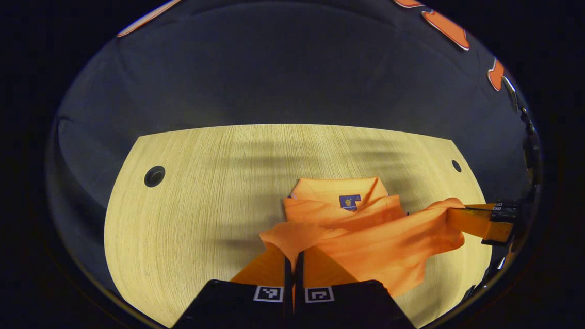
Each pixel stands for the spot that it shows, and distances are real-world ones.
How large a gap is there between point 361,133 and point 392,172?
0.433 feet

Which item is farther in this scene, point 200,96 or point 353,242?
point 200,96

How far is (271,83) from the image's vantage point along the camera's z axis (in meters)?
0.25

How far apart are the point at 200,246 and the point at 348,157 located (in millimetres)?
315

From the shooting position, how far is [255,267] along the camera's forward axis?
0.09 m

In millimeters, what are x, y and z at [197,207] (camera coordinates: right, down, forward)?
(-152, 75, 225)

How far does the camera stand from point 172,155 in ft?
0.94

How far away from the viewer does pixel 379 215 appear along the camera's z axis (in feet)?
0.74

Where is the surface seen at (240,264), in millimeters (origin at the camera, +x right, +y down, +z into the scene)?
(-70, 150, 175)

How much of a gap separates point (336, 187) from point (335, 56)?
24.6 centimetres

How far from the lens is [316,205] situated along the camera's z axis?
235 millimetres

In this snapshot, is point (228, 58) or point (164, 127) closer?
point (228, 58)

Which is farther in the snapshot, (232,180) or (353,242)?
(232,180)

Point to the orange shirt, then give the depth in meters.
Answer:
(370, 235), 0.182 meters

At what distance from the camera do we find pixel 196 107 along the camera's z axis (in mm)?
275

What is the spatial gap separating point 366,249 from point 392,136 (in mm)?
338

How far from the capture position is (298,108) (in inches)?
12.29

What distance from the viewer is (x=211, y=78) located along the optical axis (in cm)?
22.0
